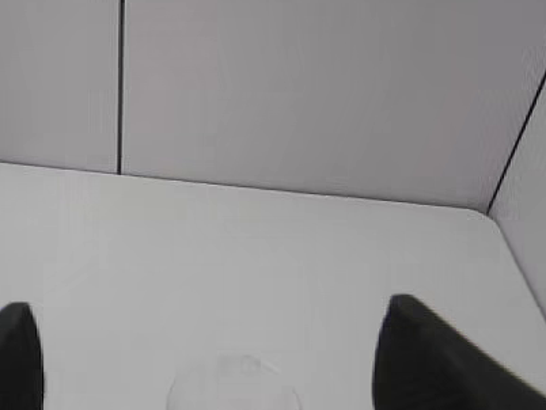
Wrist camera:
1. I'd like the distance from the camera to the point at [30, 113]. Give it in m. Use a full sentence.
From the lens, the point at [30, 113] is about 0.62 metres away.
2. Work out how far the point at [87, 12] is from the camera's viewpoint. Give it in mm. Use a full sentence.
From the lens, the point at [87, 12] is about 570 millimetres away.
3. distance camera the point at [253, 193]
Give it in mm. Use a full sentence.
Measured from the camera, the point at [253, 193] is 665 millimetres away.
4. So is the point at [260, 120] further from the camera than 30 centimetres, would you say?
yes
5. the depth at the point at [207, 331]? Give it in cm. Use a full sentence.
The z-distance from the camera to the point at [207, 331] is 51 centimetres.
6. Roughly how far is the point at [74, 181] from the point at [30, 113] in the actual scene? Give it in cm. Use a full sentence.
The direct distance between the point at [74, 181] and the point at [30, 113] works out to 8 centimetres.
